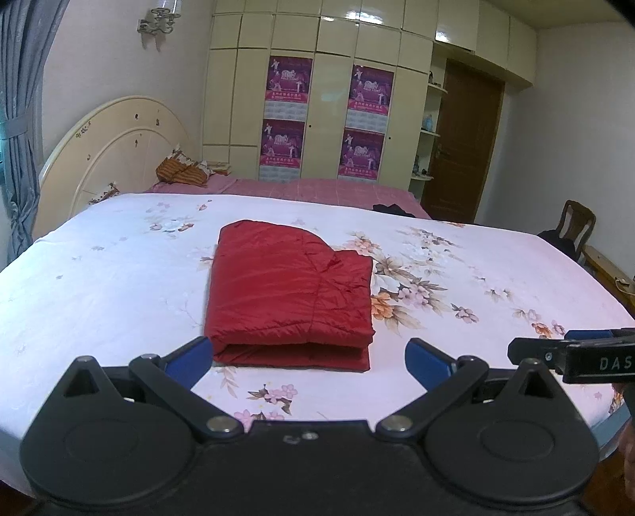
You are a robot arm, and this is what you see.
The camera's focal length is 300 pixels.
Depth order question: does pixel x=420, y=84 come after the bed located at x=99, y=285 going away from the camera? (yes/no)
yes

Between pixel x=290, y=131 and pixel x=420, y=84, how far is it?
They're about 1.38 metres apart.

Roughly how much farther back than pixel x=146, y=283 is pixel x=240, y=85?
Around 1.88 metres deeper.

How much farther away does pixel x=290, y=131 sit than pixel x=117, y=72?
Around 1.49 metres, I think.

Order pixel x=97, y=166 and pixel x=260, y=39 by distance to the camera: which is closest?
That's pixel x=97, y=166.

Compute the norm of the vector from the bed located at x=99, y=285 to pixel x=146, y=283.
I'd say 0.09 metres.

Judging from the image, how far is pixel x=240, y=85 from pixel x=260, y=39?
That's roughly 0.51 metres.

